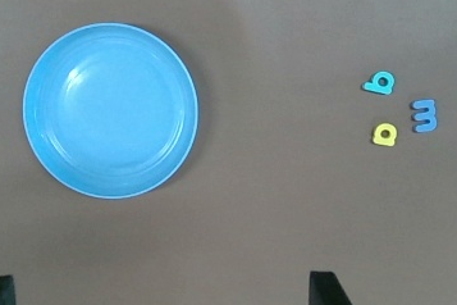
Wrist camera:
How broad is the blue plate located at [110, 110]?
Looks like 19.9 centimetres.

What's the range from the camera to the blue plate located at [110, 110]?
Maybe 57.5 centimetres.

